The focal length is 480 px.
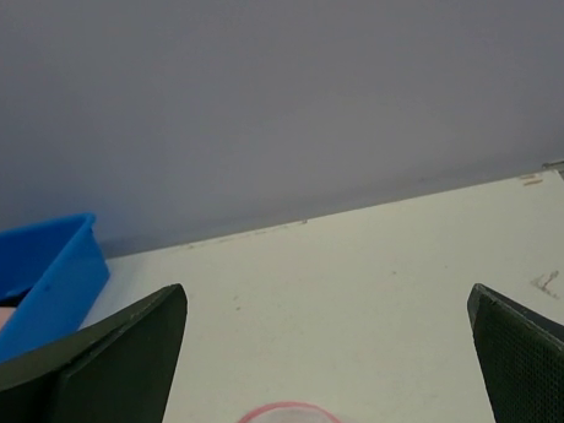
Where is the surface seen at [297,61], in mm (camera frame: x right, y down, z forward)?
(26, -238, 773)

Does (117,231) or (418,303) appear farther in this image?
(117,231)

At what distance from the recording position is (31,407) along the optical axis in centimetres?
7.5

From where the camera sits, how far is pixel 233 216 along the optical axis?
963mm

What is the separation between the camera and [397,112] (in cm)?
79.2

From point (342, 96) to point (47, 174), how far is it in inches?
23.53

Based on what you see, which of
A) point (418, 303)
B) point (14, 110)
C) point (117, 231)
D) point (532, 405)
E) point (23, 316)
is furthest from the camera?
point (117, 231)

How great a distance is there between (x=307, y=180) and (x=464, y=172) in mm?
283

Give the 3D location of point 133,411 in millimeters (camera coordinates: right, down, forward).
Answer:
(-34, 45, 111)

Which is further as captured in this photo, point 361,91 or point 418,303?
point 361,91

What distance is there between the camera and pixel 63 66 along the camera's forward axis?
33.23 inches

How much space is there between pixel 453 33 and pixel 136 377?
731mm

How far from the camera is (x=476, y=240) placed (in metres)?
0.691

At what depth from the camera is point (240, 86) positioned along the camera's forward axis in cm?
81.2

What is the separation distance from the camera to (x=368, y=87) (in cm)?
77.7

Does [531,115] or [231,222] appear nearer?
[531,115]

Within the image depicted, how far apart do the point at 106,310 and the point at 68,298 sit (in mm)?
69

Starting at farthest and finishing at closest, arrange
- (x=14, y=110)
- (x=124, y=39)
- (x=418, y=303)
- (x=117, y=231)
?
(x=117, y=231)
(x=14, y=110)
(x=124, y=39)
(x=418, y=303)

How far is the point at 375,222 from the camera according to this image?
0.814 m

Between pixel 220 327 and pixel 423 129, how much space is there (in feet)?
1.514

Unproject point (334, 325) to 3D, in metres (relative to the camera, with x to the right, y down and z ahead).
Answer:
(0.072, 0.157, 0.656)

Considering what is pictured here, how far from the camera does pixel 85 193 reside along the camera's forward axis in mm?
991

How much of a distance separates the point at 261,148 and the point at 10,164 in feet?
1.646
